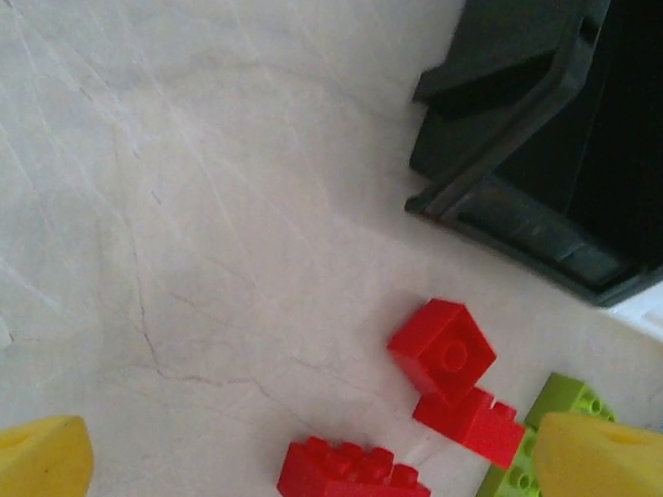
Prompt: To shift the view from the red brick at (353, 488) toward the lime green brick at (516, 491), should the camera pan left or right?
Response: right

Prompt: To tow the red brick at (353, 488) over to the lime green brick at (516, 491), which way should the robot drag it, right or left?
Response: right

